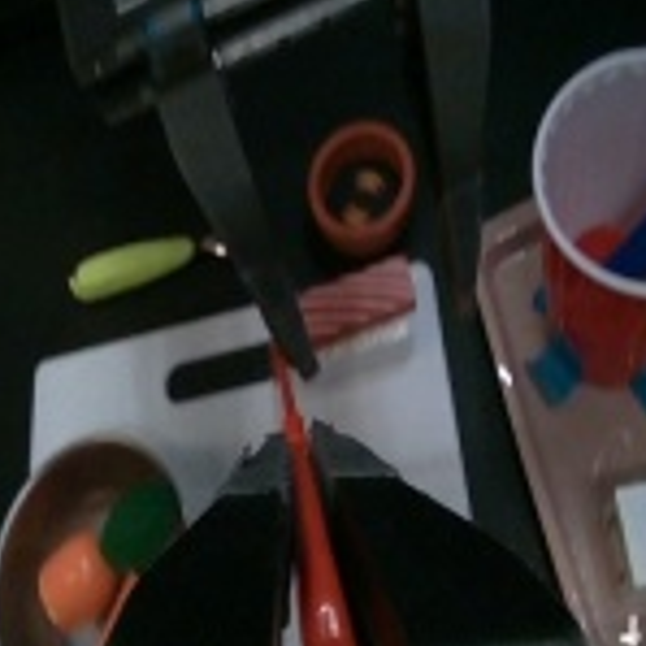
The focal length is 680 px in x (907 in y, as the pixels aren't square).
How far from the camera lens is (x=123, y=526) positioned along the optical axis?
0.378 metres

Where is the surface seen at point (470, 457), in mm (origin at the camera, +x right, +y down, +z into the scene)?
(86, 60, 407)

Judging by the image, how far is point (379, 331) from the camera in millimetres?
425

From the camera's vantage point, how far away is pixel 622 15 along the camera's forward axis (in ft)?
1.701

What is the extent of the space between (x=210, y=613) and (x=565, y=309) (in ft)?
1.038

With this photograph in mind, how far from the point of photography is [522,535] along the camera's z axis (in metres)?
0.384

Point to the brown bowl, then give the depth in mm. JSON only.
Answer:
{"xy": [45, 609], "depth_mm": 388}

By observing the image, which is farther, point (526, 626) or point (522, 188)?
point (522, 188)

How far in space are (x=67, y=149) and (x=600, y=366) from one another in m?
0.439

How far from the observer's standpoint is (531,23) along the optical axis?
533mm

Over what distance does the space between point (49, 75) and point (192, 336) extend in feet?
0.927

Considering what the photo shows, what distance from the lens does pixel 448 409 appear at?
0.421 m

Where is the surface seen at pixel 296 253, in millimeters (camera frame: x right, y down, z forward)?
(-19, -36, 489)

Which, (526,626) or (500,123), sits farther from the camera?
(500,123)

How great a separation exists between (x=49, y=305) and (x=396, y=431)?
0.915 ft

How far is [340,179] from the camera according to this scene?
1.606 ft

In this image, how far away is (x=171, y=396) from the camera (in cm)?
46.0

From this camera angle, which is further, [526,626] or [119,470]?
[119,470]
